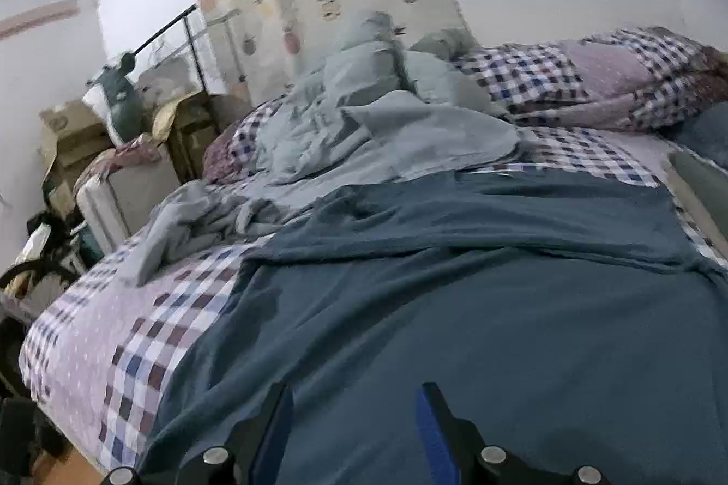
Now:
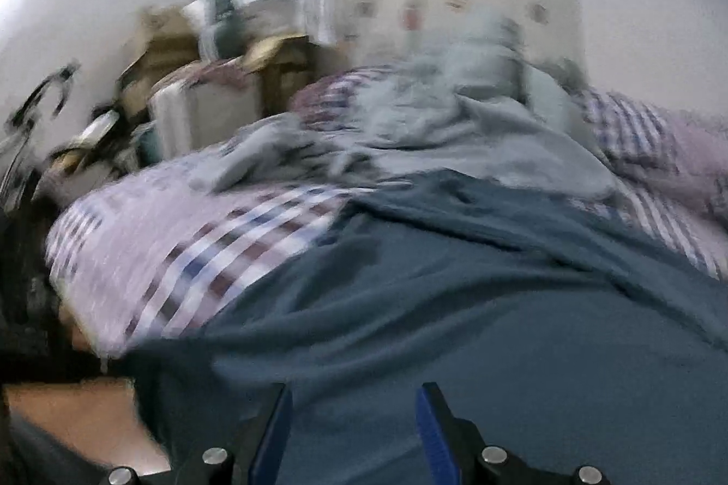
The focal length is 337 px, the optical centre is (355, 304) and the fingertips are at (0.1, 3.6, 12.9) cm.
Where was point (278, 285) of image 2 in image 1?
[194, 365]
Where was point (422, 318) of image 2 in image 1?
[324, 355]
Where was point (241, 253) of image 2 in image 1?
[166, 339]
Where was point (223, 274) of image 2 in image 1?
[157, 364]
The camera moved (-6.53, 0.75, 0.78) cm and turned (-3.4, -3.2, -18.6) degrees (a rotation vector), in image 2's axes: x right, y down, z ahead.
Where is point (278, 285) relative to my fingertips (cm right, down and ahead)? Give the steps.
Same point in image 1: (194, 365)
Lens distortion: too large to triangulate
Depth by eye ≈ 25.7 cm
Right of the camera = (x - centre x) · depth / focal length = (278 - 355) · 25.7 / 337 = -5.9 cm
Down from the camera = (y - centre y) · depth / focal length = (285 - 304) · 25.7 / 337 = -1.4 cm
Offset = (right, down, depth) - fingertips = (-5.9, -1.4, 25.7) - (0.1, 3.6, 12.9) = (-6.0, -5.0, 12.8) cm
Between the fingers? no
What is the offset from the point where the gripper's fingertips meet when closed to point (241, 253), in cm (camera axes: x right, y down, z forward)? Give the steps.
Same point in image 1: (166, 339)
Lens distortion: too large to triangulate
Depth by eye ≈ 30.6 cm
Right of the camera ≈ -10.9 cm
Down from the camera ≈ -4.9 cm
Offset = (right, down, depth) - fingertips = (-10.9, -4.9, 30.6) - (0.1, 3.6, 12.9) = (-11.0, -8.5, 17.7) cm
Between the fingers? no
